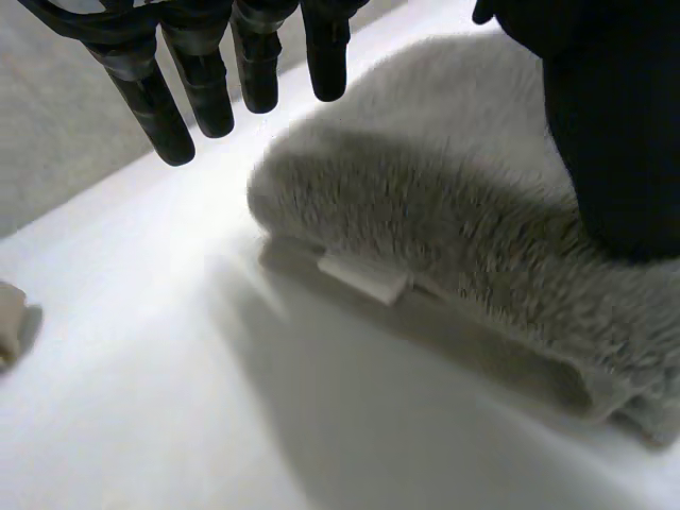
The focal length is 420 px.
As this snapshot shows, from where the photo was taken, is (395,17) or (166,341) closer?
(166,341)

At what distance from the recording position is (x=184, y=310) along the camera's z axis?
23.2 cm

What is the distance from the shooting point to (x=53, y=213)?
0.532 m

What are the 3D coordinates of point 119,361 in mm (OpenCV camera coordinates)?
(-117, 55, 219)

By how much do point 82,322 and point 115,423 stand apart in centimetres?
10.9

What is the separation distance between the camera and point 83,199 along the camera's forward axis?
52.2 centimetres

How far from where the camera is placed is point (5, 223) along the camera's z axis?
52.7 cm

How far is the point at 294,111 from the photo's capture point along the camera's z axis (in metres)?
0.446

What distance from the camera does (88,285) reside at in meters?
0.307

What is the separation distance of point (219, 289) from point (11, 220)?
0.464 m

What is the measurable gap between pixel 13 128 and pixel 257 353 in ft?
1.680

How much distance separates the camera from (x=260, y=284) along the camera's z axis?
0.740 ft

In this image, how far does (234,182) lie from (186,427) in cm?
22.7

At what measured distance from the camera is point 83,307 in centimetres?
28.1

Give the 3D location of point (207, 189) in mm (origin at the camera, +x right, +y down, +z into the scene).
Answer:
(-116, -60, 363)

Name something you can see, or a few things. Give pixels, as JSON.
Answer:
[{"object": "grey towel", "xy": [425, 213]}]

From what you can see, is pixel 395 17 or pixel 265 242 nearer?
pixel 265 242

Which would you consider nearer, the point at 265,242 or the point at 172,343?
the point at 172,343
